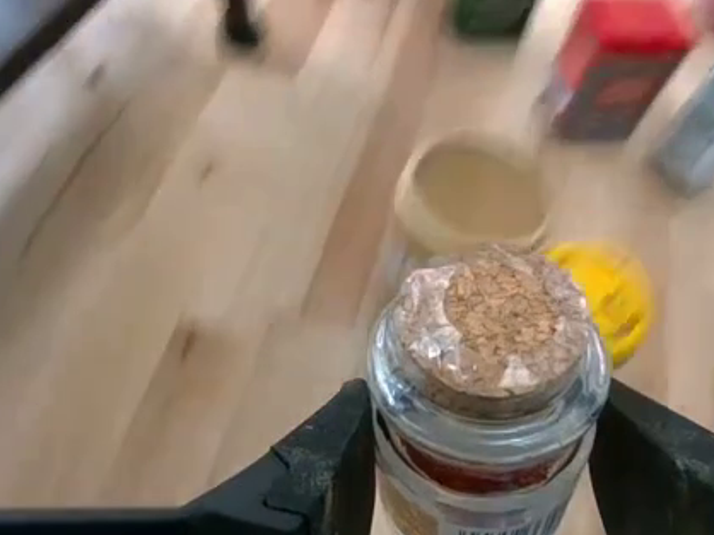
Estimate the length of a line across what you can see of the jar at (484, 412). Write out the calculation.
Physical size: about 3.6 cm
Edge pixels: (374, 423), (604, 401)
Apparent size = sqrt((604 - 374)^2 + (423 - 401)^2) = 231 px
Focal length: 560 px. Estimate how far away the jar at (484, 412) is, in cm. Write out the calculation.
Distance from the camera = focal length * physical size / apparent size = 560 * 3.6 / 231 = 8.7 cm
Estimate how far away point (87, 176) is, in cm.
30.5
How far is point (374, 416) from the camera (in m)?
0.091
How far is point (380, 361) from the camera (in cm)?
8.8
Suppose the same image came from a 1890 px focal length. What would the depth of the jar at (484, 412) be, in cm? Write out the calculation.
Distance from the camera = focal length * physical size / apparent size = 1890 * 3.6 / 231 = 29.5 cm
